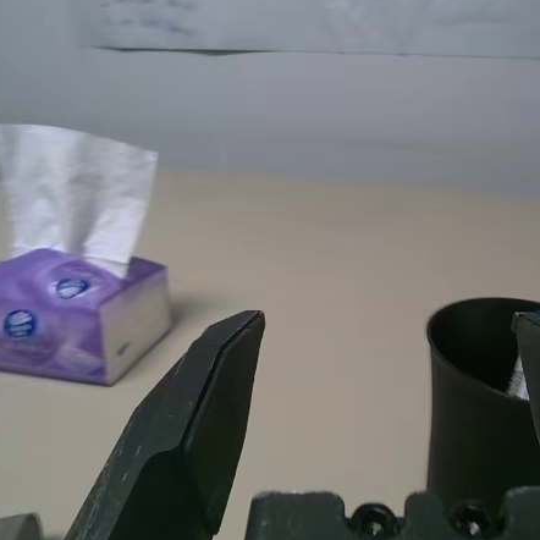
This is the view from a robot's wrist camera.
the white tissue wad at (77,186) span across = 105 mm.
